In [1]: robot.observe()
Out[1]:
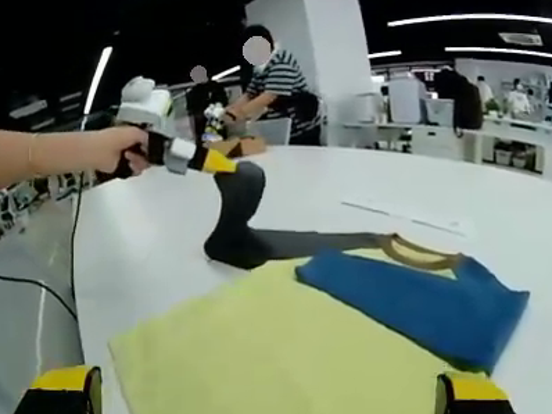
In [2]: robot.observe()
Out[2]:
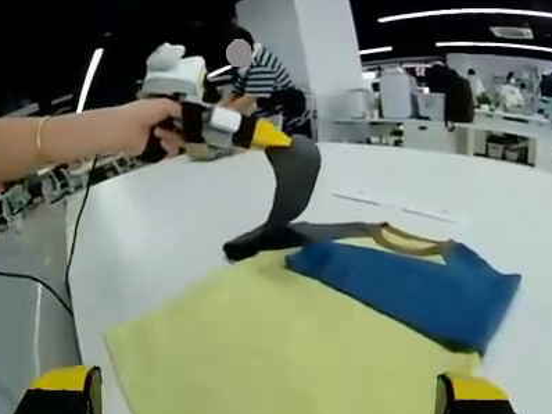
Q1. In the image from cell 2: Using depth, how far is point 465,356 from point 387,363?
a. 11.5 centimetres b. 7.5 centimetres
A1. b

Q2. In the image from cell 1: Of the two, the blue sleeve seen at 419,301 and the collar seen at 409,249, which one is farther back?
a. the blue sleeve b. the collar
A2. b

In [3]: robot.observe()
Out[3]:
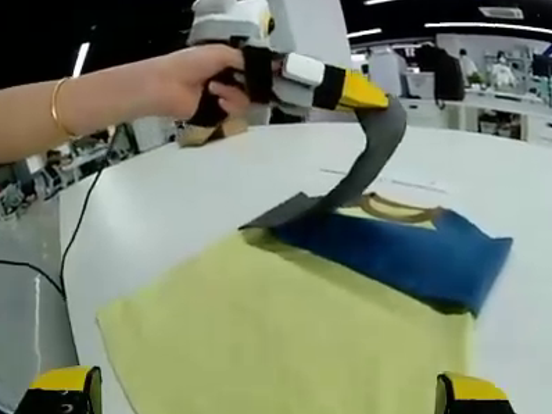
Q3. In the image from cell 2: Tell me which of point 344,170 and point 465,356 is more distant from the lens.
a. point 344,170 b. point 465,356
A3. a

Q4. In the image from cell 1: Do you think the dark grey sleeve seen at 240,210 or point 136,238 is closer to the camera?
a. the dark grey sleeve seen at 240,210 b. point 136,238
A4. a

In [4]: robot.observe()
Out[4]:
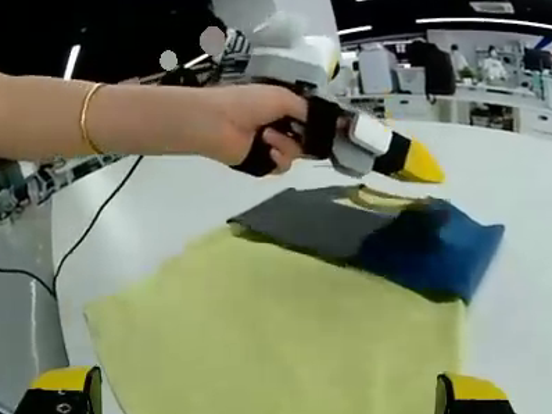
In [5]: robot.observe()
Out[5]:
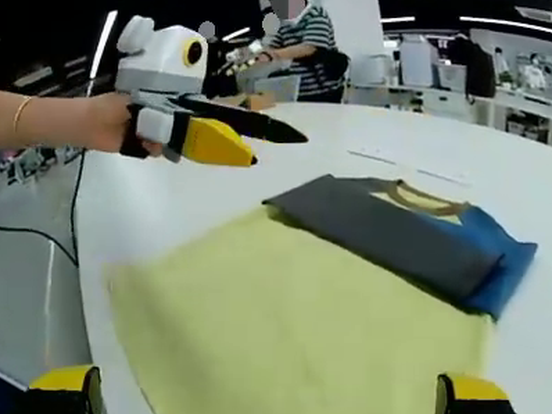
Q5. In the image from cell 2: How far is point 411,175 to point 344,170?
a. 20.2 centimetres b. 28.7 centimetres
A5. a

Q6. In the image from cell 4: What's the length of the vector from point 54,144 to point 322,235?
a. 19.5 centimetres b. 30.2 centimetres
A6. b

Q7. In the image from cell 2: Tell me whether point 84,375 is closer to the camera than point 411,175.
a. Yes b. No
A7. a

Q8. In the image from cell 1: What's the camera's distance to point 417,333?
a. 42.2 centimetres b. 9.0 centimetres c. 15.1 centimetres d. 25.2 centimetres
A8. d

